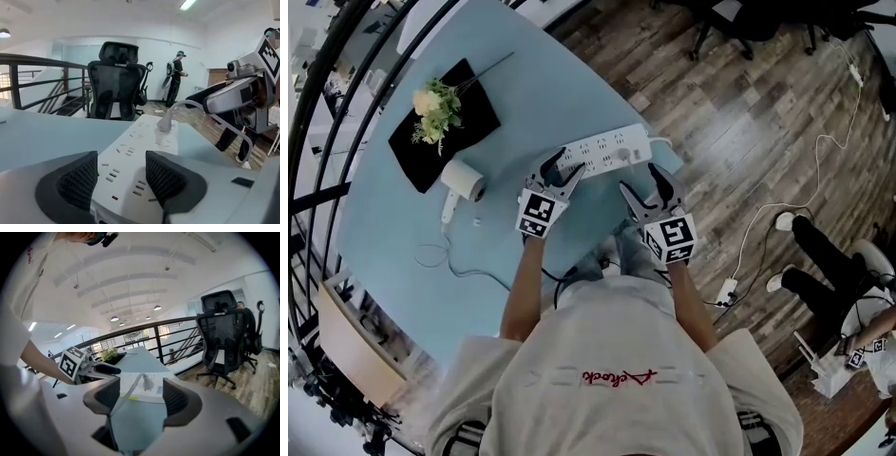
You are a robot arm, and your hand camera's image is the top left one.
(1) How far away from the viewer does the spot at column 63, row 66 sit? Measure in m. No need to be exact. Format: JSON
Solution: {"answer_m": 1.01}
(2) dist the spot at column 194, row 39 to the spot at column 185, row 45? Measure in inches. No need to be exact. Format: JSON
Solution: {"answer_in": 18}
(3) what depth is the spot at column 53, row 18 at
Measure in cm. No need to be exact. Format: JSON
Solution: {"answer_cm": 199}
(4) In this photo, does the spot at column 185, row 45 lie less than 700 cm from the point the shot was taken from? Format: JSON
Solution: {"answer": true}
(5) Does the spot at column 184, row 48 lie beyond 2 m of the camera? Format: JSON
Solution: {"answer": true}
